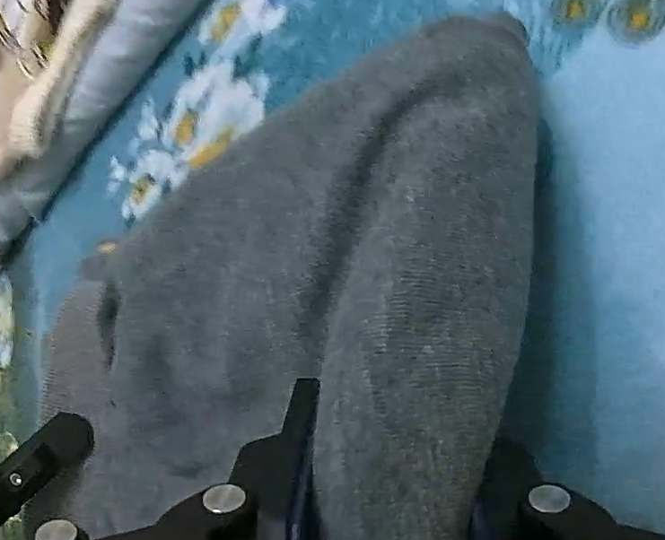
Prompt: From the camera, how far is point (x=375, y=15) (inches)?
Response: about 9.6 inches

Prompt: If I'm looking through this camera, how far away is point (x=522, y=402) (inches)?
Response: about 6.8 inches

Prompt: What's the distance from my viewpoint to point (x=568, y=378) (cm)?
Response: about 16.4 centimetres

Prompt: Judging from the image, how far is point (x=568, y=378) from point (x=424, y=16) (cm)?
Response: about 16.3 centimetres

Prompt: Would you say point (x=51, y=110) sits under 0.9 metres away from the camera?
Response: yes

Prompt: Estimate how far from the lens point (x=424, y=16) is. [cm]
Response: about 22.3 centimetres

